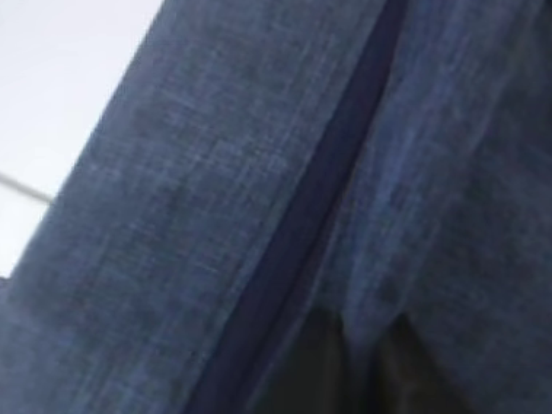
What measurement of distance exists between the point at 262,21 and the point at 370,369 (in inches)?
2.18

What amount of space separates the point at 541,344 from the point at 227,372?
0.051 m

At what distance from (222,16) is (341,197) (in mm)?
35

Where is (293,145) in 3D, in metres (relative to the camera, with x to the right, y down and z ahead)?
(0.003, -0.009, 0.107)

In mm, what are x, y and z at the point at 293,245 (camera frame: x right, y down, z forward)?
(3, 6, 106)

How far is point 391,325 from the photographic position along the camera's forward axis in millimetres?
104

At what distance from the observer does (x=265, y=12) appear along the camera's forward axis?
11.2cm

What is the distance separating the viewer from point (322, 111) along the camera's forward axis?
108 millimetres

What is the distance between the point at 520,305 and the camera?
0.375 feet

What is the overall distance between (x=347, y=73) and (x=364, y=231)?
2.4 centimetres

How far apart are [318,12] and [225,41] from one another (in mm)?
15

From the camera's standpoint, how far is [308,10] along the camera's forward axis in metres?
0.111

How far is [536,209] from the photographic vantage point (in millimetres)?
116

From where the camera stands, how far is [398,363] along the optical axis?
96 millimetres

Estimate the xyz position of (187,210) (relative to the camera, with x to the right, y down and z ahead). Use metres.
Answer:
(-0.013, 0.000, 0.110)

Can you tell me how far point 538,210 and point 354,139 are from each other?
0.114 ft

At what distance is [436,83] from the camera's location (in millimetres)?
103

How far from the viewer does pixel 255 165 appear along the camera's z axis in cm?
10.8
